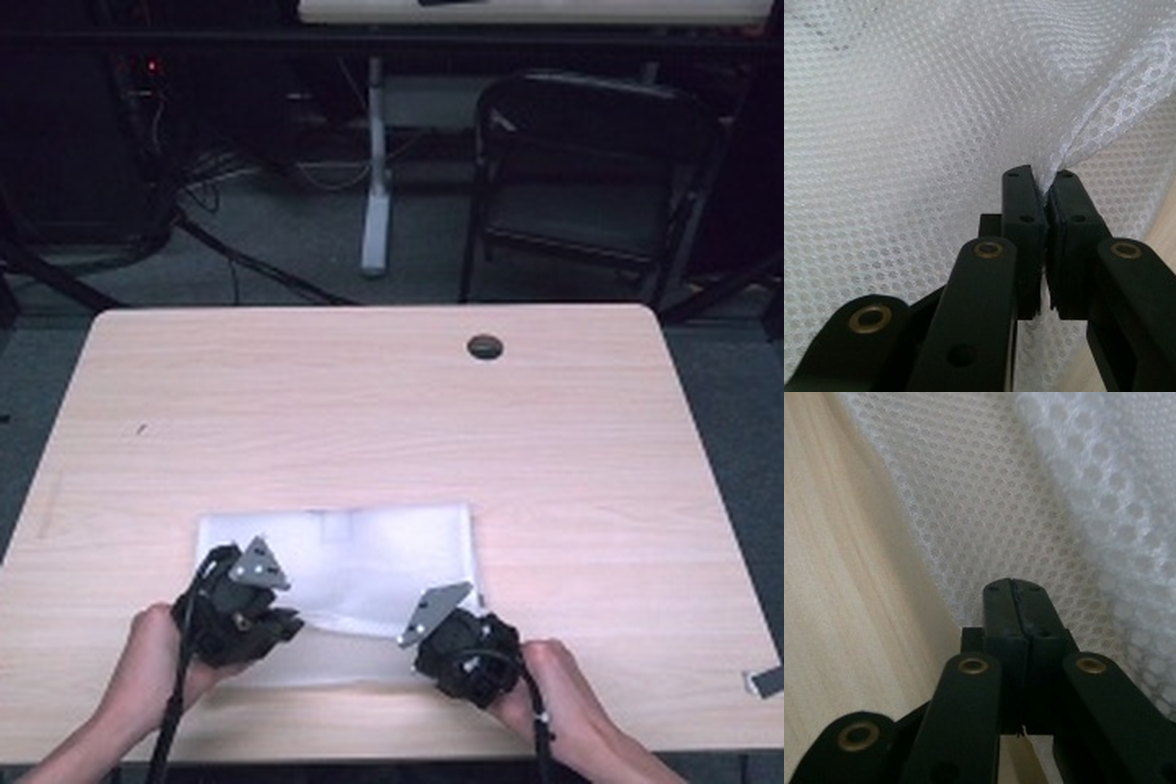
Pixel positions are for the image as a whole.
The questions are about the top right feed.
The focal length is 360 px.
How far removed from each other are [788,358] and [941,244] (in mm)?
59

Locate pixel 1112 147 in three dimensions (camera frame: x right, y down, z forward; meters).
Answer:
(0.057, -0.021, 0.148)

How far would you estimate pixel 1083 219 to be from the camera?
0.083 meters

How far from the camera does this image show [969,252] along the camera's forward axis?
7.5 cm

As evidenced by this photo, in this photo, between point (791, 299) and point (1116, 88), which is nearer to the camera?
point (1116, 88)

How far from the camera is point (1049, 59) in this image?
15.3 cm

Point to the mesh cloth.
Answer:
(869, 164)

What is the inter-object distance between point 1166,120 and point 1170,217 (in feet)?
0.146

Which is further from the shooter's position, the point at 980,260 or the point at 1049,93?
the point at 1049,93

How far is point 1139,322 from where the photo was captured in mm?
55

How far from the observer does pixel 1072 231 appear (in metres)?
0.080

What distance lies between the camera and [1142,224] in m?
0.143

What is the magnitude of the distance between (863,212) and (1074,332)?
88 mm

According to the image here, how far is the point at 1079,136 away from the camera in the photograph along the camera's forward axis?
104mm

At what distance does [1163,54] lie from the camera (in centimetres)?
10.2

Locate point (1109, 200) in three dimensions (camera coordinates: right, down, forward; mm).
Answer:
(53, 2, 140)

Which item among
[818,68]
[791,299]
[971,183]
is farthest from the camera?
[818,68]

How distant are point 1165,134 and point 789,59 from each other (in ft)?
0.557
